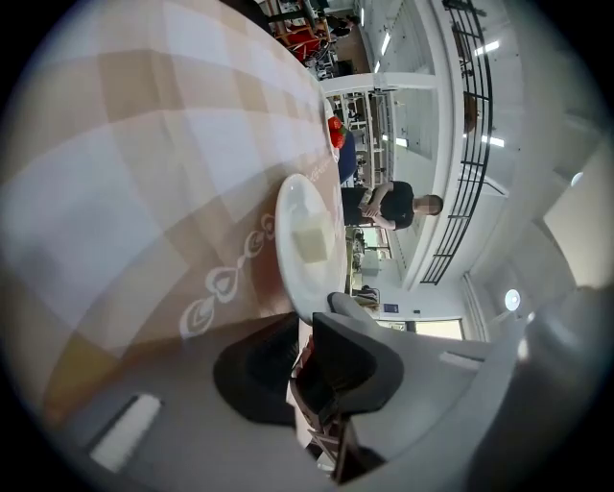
Operator: Depth estimate for pixel (423, 126), please. Roughly is fine. Spell it out.
Robot: One hundred ninety-one centimetres.
Operator: The plate at (293, 207) is how far from pixel (320, 153)? Roughly is fine. Spell it out.
Robot: Fifteen centimetres.
Operator: Is the distance from the camera to pixel (389, 191) greater than the distance to pixel (416, 229)?
Robot: No.
